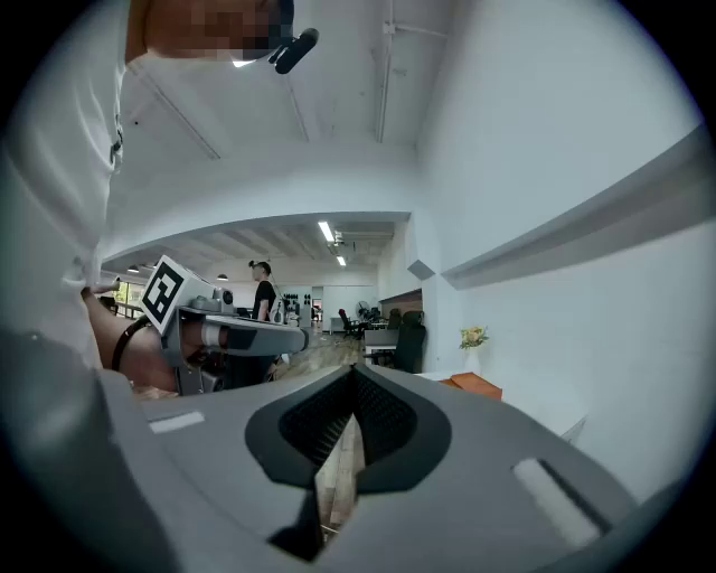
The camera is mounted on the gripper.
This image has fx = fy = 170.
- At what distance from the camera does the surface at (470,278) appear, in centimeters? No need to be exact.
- It's 117 cm away.
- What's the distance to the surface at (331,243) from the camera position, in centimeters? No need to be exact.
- Approximately 419 cm.
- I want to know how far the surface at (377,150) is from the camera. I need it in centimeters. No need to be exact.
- It's 171 cm away.
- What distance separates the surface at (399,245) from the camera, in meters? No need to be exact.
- Somewhere near 3.08 m.
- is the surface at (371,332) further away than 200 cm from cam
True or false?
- true
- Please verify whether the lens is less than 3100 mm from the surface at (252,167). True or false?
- true
